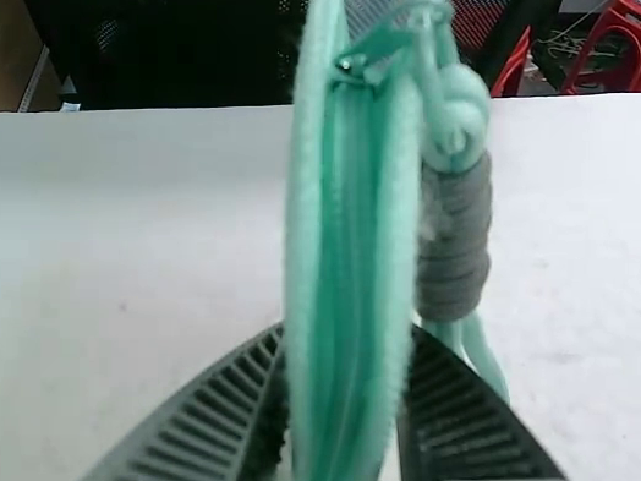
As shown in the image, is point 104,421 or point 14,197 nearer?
point 104,421

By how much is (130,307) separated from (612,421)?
254 mm

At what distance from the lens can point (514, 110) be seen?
457mm

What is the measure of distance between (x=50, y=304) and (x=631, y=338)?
0.319 metres

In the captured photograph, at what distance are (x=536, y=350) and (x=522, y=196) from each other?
0.128 meters

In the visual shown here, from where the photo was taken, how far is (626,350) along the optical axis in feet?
0.979

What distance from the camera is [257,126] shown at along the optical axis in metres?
0.427

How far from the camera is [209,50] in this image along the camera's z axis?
1.867 ft

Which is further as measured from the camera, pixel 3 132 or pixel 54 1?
pixel 54 1

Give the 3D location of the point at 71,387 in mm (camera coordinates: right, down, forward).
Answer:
(-120, 70, 273)

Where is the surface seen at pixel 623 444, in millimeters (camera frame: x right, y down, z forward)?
(144, 97, 262)

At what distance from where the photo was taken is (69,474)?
0.244m

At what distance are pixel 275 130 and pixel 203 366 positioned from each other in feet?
0.678

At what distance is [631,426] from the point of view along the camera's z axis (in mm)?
268

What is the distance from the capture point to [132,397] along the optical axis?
0.885 feet

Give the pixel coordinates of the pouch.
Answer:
(352, 171)

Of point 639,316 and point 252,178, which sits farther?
point 252,178

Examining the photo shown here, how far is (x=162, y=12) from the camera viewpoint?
1.787 feet
